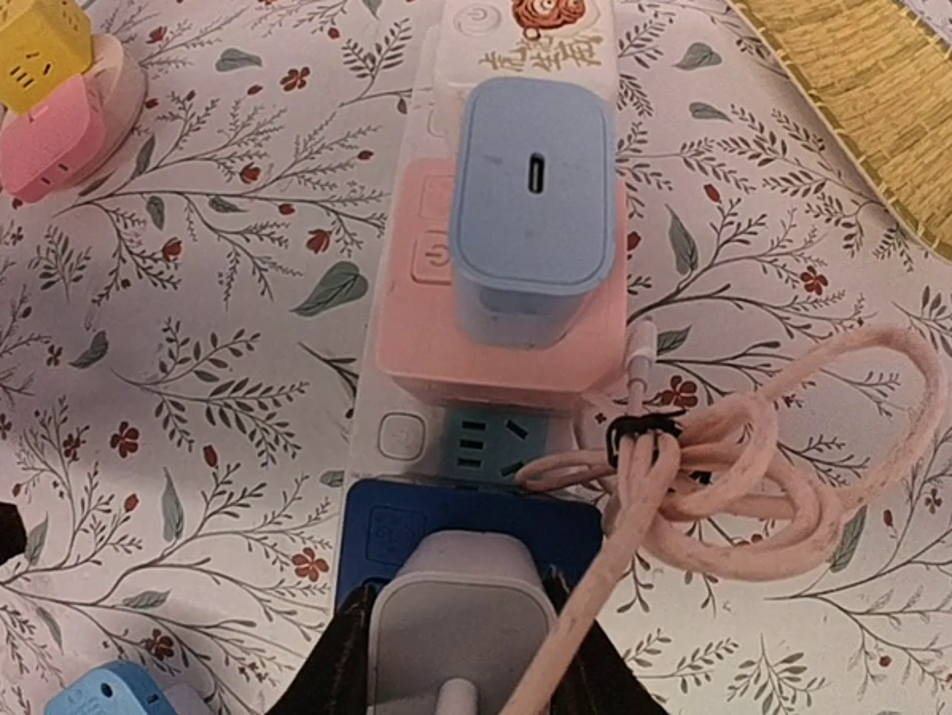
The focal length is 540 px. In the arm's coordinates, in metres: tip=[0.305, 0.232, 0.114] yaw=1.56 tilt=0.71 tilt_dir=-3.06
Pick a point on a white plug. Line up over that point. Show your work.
White plug: at (459, 621)
Spot straight below the gripper: (460, 607)
Error right in the image ≈ 0.002 m
Error up in the image ≈ 0.004 m
Image right, in the arm's axes = (cos(yaw), sin(yaw)) = (cos(1.56), sin(1.56)) = (0.011, 1.000)
Image up, in the arm's axes = (-sin(yaw), cos(yaw)) = (-1.000, 0.011)
Move = error right × image right + error up × image up = 0.002 × (0.011, 1.000) + 0.004 × (-1.000, 0.011) = (-0.004, 0.002) m
Goal = tip + move = (0.305, 0.232) + (-0.004, 0.002) = (0.301, 0.234) m
Distance to move = √((-0.004)² + 0.002²) = 0.004 m
Lined up before the move (within 0.02 m)? 0.004 < 0.02, so yes
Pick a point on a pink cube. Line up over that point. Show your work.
Pink cube: at (499, 351)
Spot straight below the gripper: (460, 607)
Error right in the image ≈ 0.008 m
Error up in the image ≈ 0.053 m
Image right, in the arm's axes = (cos(yaw), sin(yaw)) = (cos(1.56), sin(1.56)) = (0.011, 1.000)
Image up, in the arm's axes = (-sin(yaw), cos(yaw)) = (-1.000, 0.011)
Move = error right × image right + error up × image up = 0.008 × (0.011, 1.000) + 0.053 × (-1.000, 0.011) = (-0.053, 0.009) m
Goal = tip + move = (0.305, 0.232) + (-0.053, 0.009) = (0.252, 0.241) m
Distance to move = √((-0.053)² + 0.009²) = 0.054 m
Lined up before the move (within 0.02 m)? 0.054 ≥ 0.02, so no
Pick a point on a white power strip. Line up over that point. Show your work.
White power strip: at (405, 430)
Spot straight below the gripper: (460, 607)
Error right in the image ≈ -0.022 m
Error up in the image ≈ 0.041 m
Image right, in the arm's axes = (cos(yaw), sin(yaw)) = (cos(1.56), sin(1.56)) = (0.011, 1.000)
Image up, in the arm's axes = (-sin(yaw), cos(yaw)) = (-1.000, 0.011)
Move = error right × image right + error up × image up = -0.022 × (0.011, 1.000) + 0.041 × (-1.000, 0.011) = (-0.041, -0.022) m
Goal = tip + move = (0.305, 0.232) + (-0.041, -0.022) = (0.264, 0.210) m
Distance to move = √((-0.041)² + (-0.022)²) = 0.047 m
Lined up before the move (within 0.02 m)? 0.047 ≥ 0.02, so no
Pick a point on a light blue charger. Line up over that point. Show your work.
Light blue charger: at (534, 207)
Spot straight below the gripper: (460, 607)
Error right in the image ≈ 0.015 m
Error up in the image ≈ 0.067 m
Image right, in the arm's axes = (cos(yaw), sin(yaw)) = (cos(1.56), sin(1.56)) = (0.011, 1.000)
Image up, in the arm's axes = (-sin(yaw), cos(yaw)) = (-1.000, 0.011)
Move = error right × image right + error up × image up = 0.015 × (0.011, 1.000) + 0.067 × (-1.000, 0.011) = (-0.067, 0.016) m
Goal = tip + move = (0.305, 0.232) + (-0.067, 0.016) = (0.238, 0.248) m
Distance to move = √((-0.067)² + 0.016²) = 0.069 m
Lined up before the move (within 0.02 m)? 0.069 ≥ 0.02, so no
